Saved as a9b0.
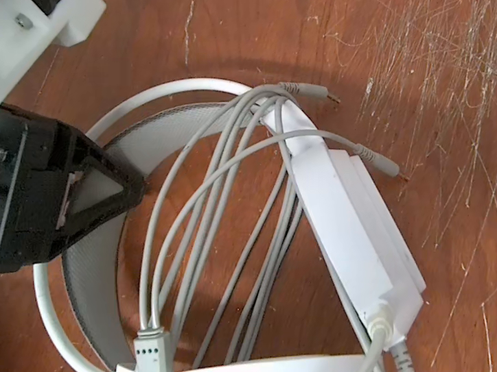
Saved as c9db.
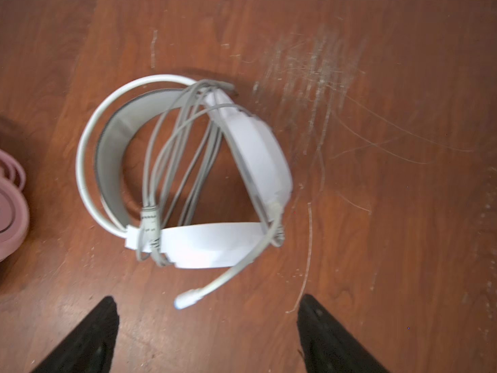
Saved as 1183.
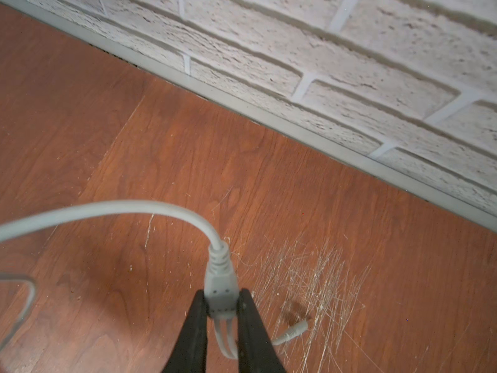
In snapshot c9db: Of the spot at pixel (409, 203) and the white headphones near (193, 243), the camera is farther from the spot at pixel (409, 203).
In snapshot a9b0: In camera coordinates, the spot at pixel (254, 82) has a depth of 33.1 centimetres.
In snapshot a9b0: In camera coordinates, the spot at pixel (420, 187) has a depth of 28.0 centimetres.
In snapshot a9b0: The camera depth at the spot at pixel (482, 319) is 25.2 centimetres.
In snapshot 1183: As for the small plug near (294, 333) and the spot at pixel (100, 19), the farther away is the spot at pixel (100, 19).
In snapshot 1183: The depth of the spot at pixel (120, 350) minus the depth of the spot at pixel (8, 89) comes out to -4.8 centimetres.
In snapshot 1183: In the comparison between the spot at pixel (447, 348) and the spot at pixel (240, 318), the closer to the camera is the spot at pixel (240, 318).
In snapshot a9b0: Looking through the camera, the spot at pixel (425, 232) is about 27.3 centimetres away.
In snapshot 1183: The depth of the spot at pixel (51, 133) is 25.3 centimetres.
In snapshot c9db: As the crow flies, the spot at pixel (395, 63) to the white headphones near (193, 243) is 31.7 centimetres.
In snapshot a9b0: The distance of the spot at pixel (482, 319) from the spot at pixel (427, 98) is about 13.4 centimetres.
